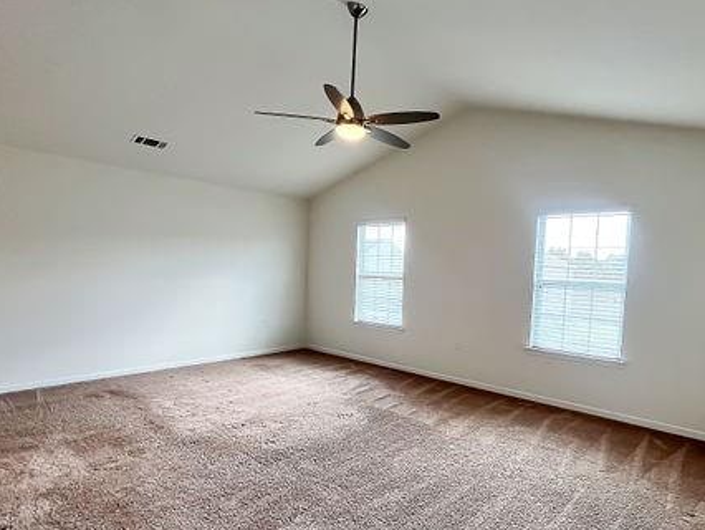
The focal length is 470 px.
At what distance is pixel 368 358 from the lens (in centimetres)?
671

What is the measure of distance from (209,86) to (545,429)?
4268 millimetres

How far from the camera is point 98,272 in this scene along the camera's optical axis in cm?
573

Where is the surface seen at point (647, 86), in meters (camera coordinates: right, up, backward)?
(2.11, 1.26, -3.29)

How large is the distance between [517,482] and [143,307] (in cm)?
490

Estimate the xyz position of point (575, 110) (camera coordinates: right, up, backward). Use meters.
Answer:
(2.08, 1.42, -4.33)

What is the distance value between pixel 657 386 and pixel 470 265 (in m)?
2.28

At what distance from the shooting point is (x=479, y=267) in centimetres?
537

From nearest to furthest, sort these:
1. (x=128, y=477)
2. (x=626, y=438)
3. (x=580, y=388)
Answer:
(x=128, y=477) < (x=626, y=438) < (x=580, y=388)

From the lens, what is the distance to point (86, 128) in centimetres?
490

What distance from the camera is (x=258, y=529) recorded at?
251cm

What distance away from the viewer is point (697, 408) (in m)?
3.80

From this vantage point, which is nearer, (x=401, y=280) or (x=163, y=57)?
(x=163, y=57)

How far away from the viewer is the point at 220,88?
14.5 ft

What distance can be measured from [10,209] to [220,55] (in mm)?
2950

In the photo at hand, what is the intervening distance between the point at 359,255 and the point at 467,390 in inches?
102

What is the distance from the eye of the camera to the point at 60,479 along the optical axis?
3.13 meters

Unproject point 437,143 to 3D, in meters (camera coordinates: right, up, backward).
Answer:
(1.07, 1.47, -5.83)

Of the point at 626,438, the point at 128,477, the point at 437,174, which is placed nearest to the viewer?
the point at 128,477

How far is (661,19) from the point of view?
7.93 feet

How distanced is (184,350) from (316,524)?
4.41 meters

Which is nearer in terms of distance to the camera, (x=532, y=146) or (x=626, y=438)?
(x=626, y=438)

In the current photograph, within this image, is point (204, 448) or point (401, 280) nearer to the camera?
point (204, 448)
